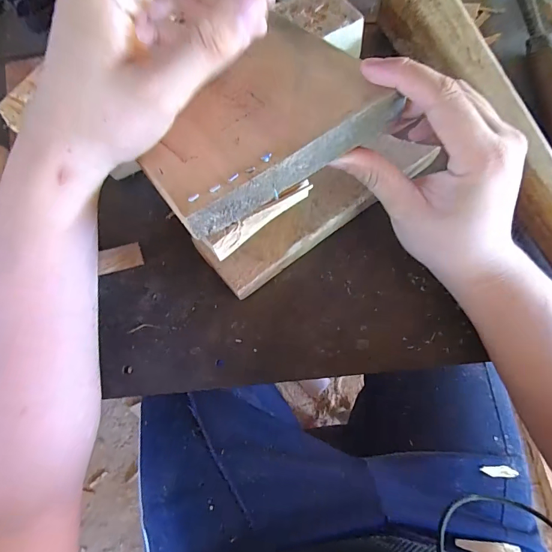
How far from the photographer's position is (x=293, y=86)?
22.6cm

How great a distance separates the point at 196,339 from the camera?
29.3 cm

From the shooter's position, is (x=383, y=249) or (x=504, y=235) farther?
(x=383, y=249)

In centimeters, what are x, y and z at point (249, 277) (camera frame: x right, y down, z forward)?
(-1.9, 0.1, 27.3)

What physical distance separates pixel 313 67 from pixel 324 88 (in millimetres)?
21

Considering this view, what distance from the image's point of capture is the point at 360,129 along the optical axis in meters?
0.216

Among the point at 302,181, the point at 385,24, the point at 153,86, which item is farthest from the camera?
the point at 385,24

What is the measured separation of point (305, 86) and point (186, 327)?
0.627ft

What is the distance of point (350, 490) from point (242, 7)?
0.438 m

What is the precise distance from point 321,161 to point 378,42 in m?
0.206

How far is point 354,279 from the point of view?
0.982 feet

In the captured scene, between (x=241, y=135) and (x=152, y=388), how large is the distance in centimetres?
19.4

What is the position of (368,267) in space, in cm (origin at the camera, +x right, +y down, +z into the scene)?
(7.4, -0.7, 30.1)

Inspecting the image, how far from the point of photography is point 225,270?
27.5 centimetres

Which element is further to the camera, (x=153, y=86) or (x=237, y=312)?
(x=237, y=312)

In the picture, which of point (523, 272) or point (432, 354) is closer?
point (523, 272)

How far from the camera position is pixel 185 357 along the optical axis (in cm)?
28.9

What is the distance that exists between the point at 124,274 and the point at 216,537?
28.4 cm

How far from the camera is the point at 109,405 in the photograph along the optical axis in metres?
0.963

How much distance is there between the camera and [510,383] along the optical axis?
258 mm

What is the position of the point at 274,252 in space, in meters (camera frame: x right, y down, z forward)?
(-0.001, -0.017, 0.276)

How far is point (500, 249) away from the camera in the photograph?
24.1cm

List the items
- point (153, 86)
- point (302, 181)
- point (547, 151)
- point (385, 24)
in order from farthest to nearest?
point (385, 24) → point (547, 151) → point (302, 181) → point (153, 86)
